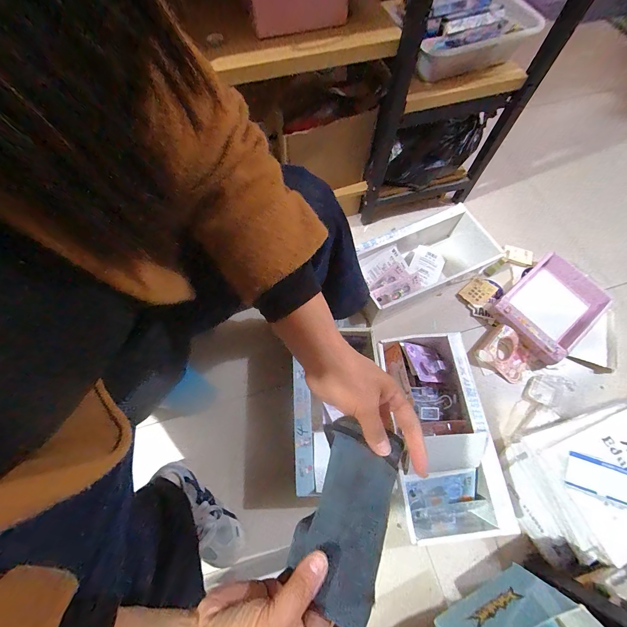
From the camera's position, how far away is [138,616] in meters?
0.21

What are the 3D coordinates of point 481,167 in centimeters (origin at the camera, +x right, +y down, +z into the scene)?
(50.6, -43.9, 86.2)

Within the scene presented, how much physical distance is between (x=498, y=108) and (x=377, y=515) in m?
0.90

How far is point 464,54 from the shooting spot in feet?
1.80

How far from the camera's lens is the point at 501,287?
0.82m

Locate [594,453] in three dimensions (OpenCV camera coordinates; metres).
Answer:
(0.537, 0.267, 0.545)

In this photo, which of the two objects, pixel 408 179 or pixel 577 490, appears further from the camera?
pixel 408 179

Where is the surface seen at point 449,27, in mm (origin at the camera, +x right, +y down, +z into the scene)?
(254, -536, 535)

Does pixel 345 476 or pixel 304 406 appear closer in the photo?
pixel 345 476

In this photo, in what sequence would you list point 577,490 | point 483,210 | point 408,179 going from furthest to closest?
point 483,210
point 408,179
point 577,490

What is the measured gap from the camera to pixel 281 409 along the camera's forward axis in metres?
0.72

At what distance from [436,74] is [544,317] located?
712 mm

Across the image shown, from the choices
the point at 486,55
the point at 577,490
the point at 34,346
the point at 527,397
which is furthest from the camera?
the point at 527,397

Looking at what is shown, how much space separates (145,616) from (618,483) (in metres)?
0.74

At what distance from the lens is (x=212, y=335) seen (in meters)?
0.75

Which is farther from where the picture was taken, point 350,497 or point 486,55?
point 486,55

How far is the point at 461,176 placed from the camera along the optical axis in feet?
2.79

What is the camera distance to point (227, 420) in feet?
2.35

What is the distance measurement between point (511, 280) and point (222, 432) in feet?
2.97

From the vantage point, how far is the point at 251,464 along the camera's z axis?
67.6 cm

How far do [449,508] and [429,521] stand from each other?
0.155 feet

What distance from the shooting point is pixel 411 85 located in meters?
0.58

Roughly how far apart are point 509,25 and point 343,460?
898 millimetres
